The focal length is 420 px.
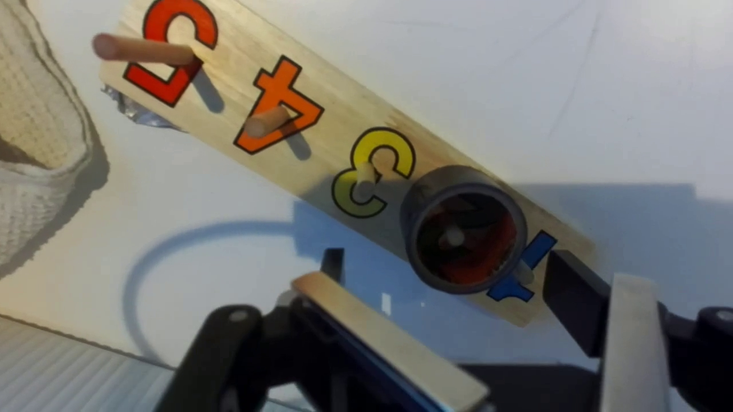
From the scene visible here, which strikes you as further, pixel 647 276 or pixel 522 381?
pixel 647 276

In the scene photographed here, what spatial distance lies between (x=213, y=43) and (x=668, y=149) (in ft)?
0.631

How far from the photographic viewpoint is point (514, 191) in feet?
0.607

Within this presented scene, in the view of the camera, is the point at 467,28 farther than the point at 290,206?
No

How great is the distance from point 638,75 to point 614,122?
2.0cm

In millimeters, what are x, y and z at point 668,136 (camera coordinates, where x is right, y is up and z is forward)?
(129, 31, 181)

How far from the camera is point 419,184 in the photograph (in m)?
0.169

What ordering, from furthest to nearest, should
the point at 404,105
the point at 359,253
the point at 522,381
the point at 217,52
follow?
1. the point at 359,253
2. the point at 404,105
3. the point at 217,52
4. the point at 522,381

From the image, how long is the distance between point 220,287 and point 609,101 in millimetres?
195

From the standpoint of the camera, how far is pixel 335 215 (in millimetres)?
181

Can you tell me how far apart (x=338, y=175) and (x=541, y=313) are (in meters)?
0.125

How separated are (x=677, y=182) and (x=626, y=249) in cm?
3.7

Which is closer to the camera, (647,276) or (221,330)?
(221,330)

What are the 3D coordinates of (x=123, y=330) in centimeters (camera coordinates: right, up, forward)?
(-12.5, -6.2, 21.5)

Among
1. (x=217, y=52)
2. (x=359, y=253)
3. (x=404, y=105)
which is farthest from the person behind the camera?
(x=359, y=253)

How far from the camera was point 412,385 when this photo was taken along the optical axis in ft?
0.251

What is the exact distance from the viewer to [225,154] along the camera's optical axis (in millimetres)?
184

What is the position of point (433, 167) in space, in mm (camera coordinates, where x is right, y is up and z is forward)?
(27, 17, 173)

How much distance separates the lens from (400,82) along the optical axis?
17.3cm

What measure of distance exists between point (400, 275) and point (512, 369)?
0.114 m

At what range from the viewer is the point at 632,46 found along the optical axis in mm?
168

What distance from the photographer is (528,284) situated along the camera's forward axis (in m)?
0.194

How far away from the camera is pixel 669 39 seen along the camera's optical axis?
16.7cm
